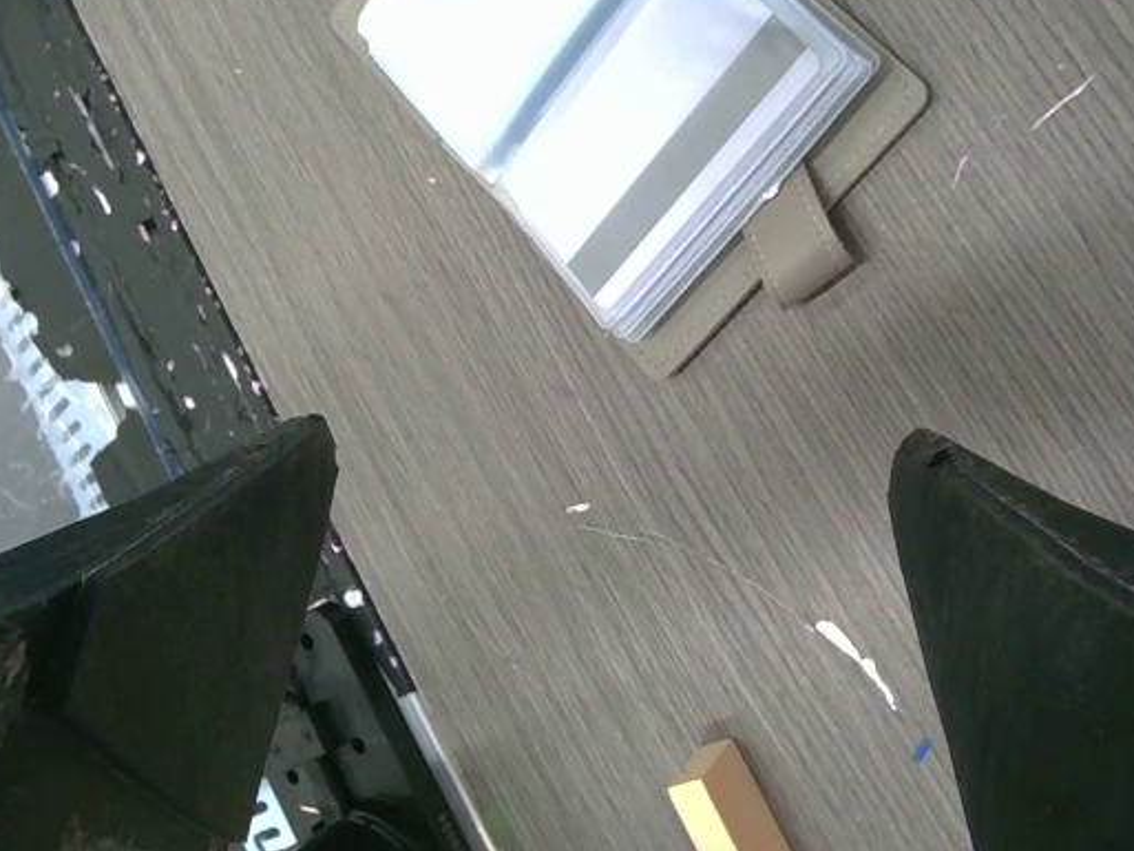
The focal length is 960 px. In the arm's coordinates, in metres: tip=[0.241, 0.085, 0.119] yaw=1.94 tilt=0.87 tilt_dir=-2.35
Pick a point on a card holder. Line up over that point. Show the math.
Card holder: pixel (790, 255)
Going straight down, the gripper lands at: (799, 364)
Error right in the image ≈ 0.001 m
Error up in the image ≈ 0.028 m
Image right, in the arm's axes = (cos(yaw), sin(yaw)) = (cos(1.94), sin(1.94)) = (-0.361, 0.933)
Image up, in the arm's axes = (-sin(yaw), cos(yaw)) = (-0.933, -0.361)
Move = error right × image right + error up × image up = 0.001 × (-0.361, 0.933) + 0.028 × (-0.933, -0.361) = (-0.026, -0.009) m
New position = tip + move = (0.241, 0.085) + (-0.026, -0.009) = (0.215, 0.076) m
Length of the move = √((-0.026)² + (-0.009)²) = 0.028 m
Lined up before the move (within 0.02 m)? 0.028 ≥ 0.02, so no
